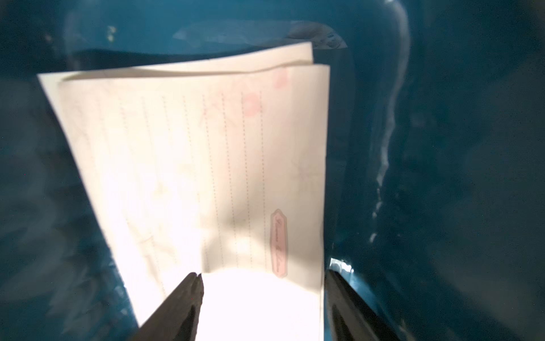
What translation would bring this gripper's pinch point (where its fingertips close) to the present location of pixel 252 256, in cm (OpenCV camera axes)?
(-0.7, -1.1, 0.2)

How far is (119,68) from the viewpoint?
0.261 ft

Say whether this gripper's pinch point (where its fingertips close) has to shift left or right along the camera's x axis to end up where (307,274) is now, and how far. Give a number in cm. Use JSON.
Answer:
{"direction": "right", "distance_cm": 2.1}

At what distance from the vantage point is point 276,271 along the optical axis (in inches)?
3.80

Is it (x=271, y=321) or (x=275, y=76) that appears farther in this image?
(x=271, y=321)

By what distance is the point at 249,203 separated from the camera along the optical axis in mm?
90

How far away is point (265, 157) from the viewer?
8.3 centimetres

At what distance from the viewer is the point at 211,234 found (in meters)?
0.095

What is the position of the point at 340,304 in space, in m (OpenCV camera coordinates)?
(0.033, 0.052, 0.081)

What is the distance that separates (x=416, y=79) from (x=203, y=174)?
0.089 meters

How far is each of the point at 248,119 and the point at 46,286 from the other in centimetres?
11.0

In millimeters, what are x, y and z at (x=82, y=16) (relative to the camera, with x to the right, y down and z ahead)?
(-70, -56, 73)

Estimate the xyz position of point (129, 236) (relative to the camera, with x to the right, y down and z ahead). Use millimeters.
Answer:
(-70, 31, 99)

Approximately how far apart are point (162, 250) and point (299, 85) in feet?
0.327

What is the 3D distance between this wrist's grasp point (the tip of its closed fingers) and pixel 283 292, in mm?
13

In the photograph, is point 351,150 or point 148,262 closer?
point 351,150

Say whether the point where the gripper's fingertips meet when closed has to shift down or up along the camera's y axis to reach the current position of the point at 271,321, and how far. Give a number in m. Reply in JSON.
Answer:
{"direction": "down", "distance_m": 0.028}

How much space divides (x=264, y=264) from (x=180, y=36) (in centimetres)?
10.2

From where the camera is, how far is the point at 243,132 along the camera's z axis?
0.264 feet

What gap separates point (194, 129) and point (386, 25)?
0.263 feet

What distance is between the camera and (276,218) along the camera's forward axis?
9.1cm

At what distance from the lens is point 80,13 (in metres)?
0.073

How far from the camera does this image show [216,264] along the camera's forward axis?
99mm

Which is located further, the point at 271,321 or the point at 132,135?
the point at 271,321

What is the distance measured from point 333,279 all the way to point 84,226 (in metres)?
0.122
